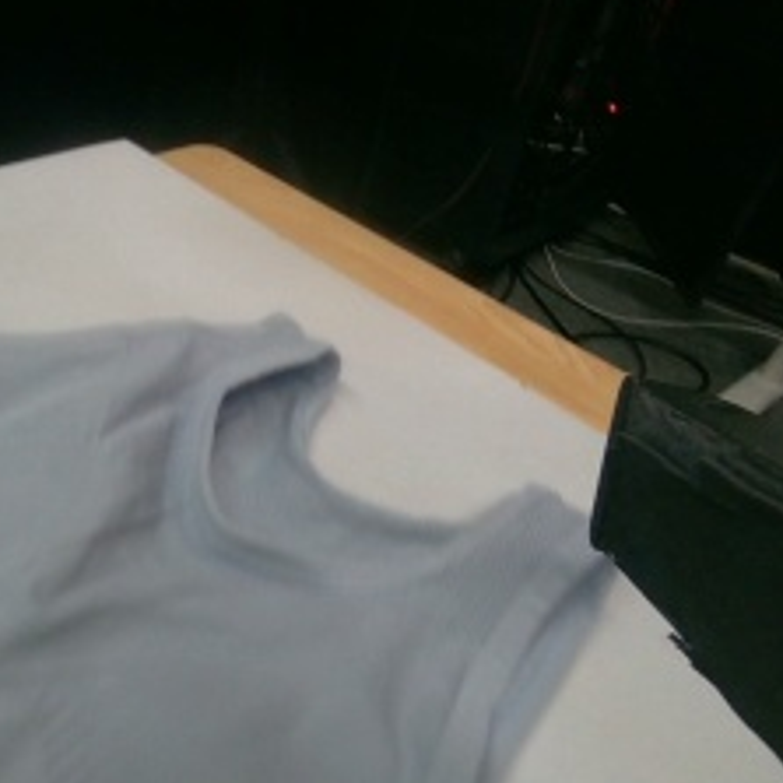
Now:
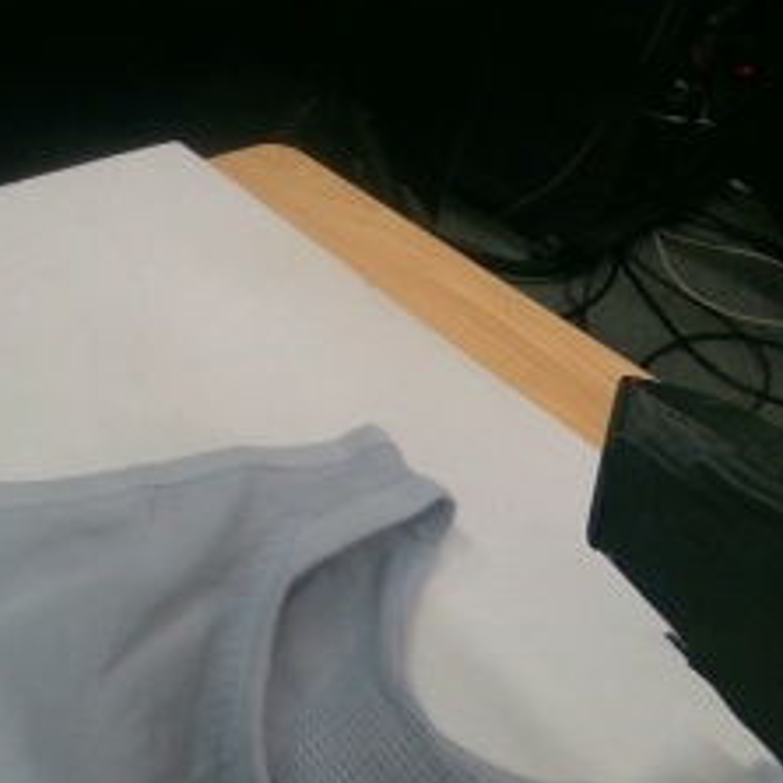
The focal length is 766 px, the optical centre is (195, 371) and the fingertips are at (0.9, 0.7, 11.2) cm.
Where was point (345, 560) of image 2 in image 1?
[263, 400]
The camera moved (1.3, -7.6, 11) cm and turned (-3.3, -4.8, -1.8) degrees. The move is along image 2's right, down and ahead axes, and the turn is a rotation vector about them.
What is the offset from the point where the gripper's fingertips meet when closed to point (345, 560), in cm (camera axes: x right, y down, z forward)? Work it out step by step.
Match in image 1: (263, 400)
Lens distortion: small
With the camera's turn undone = (263, 400) rotated by (3.3, 4.8, 1.8) degrees = (328, 359)
Disparity in y = 359 - 560 = -201 px
Pixels from centre = 359 - 371 = -12 px
Depth = (focal length * move down - pixels from centre * move ahead) / disparity = (766 * (-7.6) - (-12) * 11) / (-201) = (-5821.6 - (-132)) / (-201) = -5689.6 / (-201) = 28.3 cm
Right of the camera = (x - centre x) * depth / focal length = (345 - 195) * 28.3 / 766 = 5.5 cm
Down from the camera = (y - centre y) * depth / focal length = (560 - 371) * 28.3 / 766 = 7.0 cm
From the fingertips = (right, down, depth) - fingertips = (5.5, 7.0, 28.3) - (0.9, 0.7, 11.2) = (4.6, 6.3, 17.1) cm
Would closing now pinch that exact spot? no
